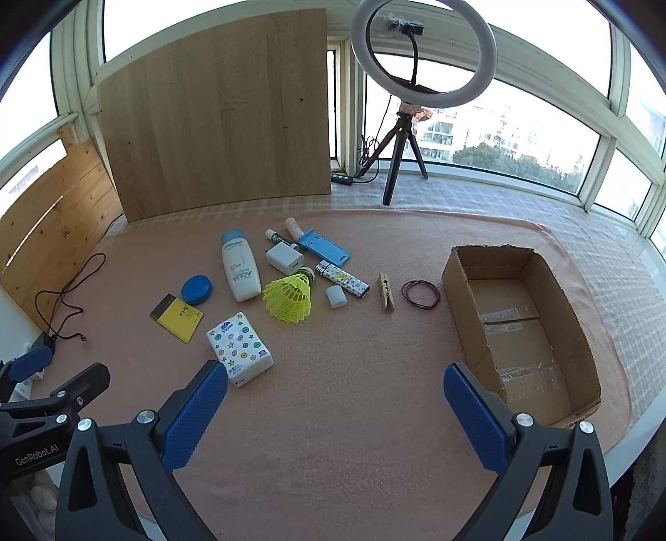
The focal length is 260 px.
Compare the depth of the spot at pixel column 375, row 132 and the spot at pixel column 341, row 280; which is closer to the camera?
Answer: the spot at pixel column 341, row 280
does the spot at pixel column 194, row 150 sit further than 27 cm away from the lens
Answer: yes
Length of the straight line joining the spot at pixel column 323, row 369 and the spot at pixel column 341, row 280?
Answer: 12.4 cm
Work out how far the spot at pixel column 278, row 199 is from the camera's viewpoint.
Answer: 51.0 cm
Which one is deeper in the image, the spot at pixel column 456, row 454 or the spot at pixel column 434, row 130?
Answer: the spot at pixel column 434, row 130
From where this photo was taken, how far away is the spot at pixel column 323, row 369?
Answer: 27.8 cm
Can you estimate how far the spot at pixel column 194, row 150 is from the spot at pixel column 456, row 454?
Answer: 66.2 cm
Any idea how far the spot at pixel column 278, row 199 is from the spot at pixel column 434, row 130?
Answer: 43.5 cm
